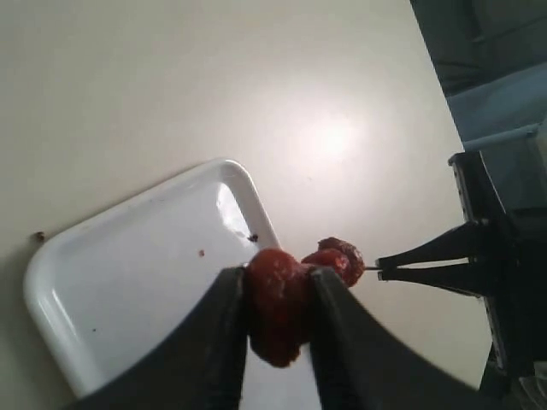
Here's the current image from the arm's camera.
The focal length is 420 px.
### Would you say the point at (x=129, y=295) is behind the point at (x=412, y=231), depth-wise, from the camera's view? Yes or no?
No.

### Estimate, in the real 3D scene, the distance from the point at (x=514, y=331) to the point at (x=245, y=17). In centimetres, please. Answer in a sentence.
The distance of the point at (x=514, y=331) from the point at (x=245, y=17) is about 36.6 centimeters.

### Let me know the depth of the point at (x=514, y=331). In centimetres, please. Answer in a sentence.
The range from the camera to the point at (x=514, y=331) is 25.5 centimeters.

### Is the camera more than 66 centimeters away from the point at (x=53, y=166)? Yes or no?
No.

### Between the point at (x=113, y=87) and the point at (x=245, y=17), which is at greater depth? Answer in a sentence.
Of the pair the point at (x=113, y=87) and the point at (x=245, y=17), the one farther out is the point at (x=245, y=17).

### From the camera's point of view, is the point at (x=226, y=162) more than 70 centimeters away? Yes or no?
No.

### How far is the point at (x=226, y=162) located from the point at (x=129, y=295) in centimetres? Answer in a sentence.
Taking depth into account, the point at (x=226, y=162) and the point at (x=129, y=295) are 13.6 centimeters apart.

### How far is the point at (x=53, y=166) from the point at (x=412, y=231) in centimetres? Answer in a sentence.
From the point at (x=53, y=166) to the point at (x=412, y=231) it is 48.6 centimeters.

